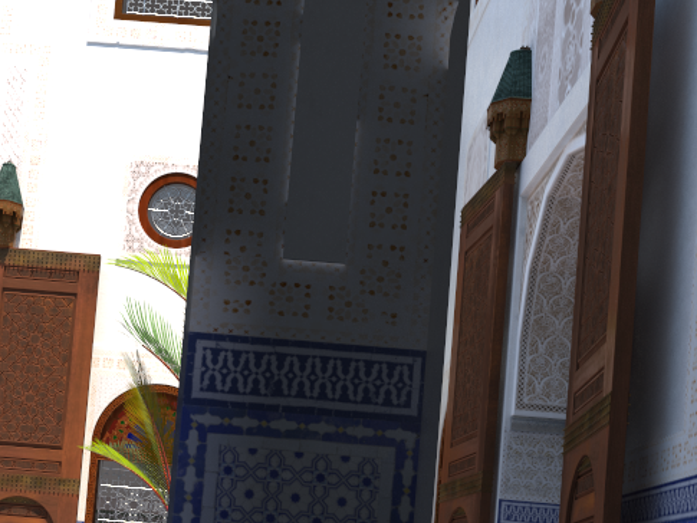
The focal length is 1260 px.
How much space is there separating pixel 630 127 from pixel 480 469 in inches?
70.3

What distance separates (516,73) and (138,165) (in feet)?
7.62

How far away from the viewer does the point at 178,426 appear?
5.16ft

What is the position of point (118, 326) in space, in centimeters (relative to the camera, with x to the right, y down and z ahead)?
(-115, 31, 633)

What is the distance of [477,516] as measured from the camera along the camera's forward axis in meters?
4.50

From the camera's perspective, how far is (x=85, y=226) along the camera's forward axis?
21.1 feet

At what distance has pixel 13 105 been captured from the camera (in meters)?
6.57

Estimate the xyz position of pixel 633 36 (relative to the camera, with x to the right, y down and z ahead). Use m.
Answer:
(0.65, -0.50, 3.19)

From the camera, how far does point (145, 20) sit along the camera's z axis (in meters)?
6.75

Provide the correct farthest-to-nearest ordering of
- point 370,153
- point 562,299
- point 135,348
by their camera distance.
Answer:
1. point 135,348
2. point 562,299
3. point 370,153

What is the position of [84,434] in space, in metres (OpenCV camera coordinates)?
(-1.29, 0.83, 6.10)

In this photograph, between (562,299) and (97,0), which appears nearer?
(562,299)

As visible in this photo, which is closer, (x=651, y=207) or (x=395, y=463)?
(x=395, y=463)

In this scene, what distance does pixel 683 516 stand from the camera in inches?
107

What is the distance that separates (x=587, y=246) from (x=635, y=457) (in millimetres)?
654

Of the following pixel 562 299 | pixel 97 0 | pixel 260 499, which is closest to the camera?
pixel 260 499

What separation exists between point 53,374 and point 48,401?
0.14m

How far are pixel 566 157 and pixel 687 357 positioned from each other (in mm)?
1516

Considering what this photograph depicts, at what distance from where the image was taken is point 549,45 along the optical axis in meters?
4.69

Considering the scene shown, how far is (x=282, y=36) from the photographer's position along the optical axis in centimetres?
177

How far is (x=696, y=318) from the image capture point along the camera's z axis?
2832 millimetres

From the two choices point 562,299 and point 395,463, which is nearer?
point 395,463

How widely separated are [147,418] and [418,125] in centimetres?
391
